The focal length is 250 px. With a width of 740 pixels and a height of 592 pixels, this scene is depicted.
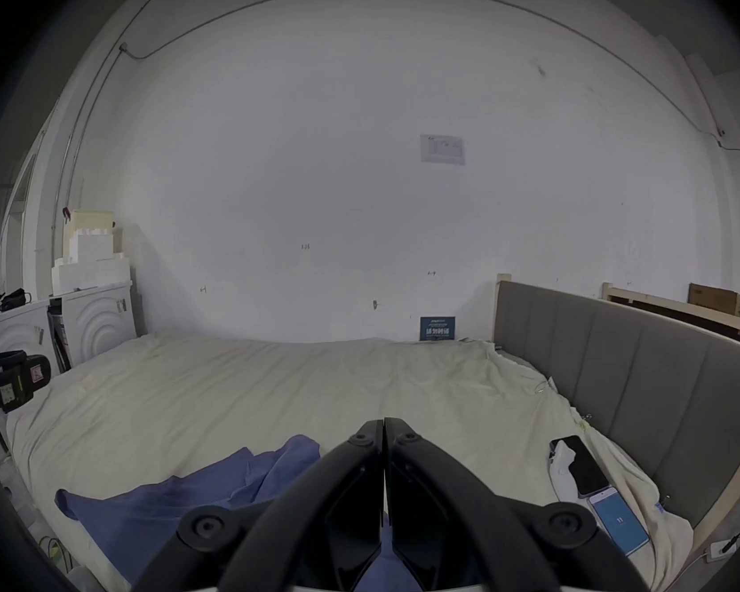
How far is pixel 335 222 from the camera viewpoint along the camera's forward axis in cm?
116.8

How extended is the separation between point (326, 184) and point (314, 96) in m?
0.55

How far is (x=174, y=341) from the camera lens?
3.554 feet

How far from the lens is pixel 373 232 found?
1.17 m

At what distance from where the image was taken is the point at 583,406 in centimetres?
42.3

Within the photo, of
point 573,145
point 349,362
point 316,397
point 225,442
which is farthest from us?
point 573,145

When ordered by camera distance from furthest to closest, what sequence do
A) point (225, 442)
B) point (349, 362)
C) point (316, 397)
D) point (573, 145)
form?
point (573, 145), point (349, 362), point (316, 397), point (225, 442)

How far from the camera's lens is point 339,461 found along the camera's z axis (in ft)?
0.23

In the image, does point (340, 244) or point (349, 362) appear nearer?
point (349, 362)

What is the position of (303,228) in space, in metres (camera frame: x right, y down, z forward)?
(-0.326, -0.326, 1.179)

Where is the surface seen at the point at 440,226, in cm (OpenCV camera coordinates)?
(32.9, -33.3, 114.3)

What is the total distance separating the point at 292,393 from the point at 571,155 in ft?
6.03

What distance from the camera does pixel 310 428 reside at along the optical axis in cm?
52.1

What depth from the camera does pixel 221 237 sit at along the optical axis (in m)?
1.21

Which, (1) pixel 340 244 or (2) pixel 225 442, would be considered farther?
(1) pixel 340 244

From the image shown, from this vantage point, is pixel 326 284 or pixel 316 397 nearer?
pixel 316 397

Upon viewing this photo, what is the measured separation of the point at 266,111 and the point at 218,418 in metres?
1.46

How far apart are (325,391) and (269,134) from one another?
1283 mm

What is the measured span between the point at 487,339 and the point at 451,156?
37.21 inches

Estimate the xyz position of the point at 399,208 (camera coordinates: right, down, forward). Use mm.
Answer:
(134, -416, 1143)

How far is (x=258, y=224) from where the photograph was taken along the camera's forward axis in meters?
1.19

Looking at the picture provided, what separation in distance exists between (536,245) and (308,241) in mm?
1161

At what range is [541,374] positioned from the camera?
2.098ft
